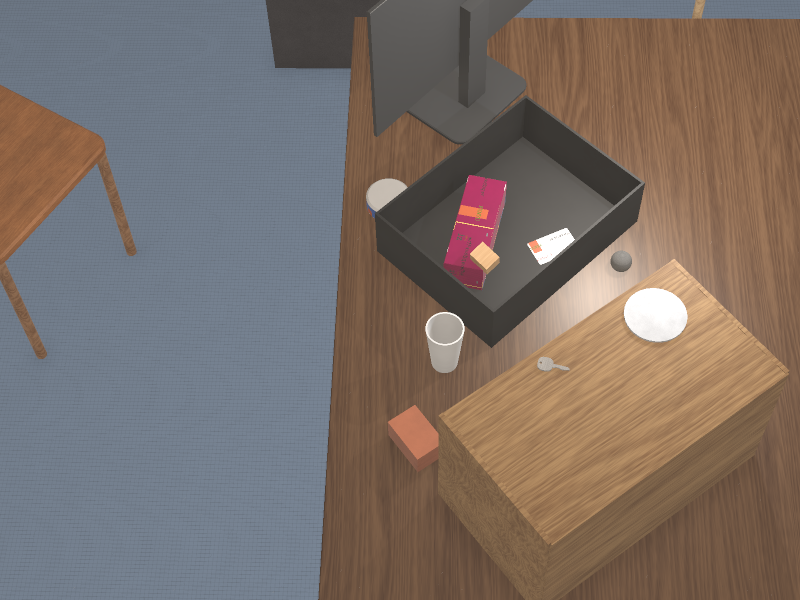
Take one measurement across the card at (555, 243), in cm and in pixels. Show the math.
True span ≈ 8.3 cm
Opposite edges: (533, 254), (571, 236)
Span in pixels = √((571 - 533)² + (254 - 236)²) = 42 px
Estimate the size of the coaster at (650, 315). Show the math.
True span ≈ 9.8 cm
Opposite edges: (624, 315), (686, 315)
Span in pixels = 686 - 624 = 62 px
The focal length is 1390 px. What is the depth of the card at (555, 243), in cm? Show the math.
Depth = focal length · true span / span in pixels = 1390 · 8.3 / 42 = 274.7 cm
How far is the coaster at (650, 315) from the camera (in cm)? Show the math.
Depth = focal length · true span / span in pixels = 1390 · 9.8 / 62 = 219.7 cm
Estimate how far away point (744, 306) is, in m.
2.539
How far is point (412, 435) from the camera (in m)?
2.357
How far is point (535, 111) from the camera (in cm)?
266.9
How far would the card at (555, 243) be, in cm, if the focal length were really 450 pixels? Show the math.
Depth = focal length · true span / span in pixels = 450 · 8.3 / 42 = 88.9 cm
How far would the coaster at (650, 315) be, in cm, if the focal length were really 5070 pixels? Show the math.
Depth = focal length · true span / span in pixels = 5070 · 9.8 / 62 = 801.4 cm
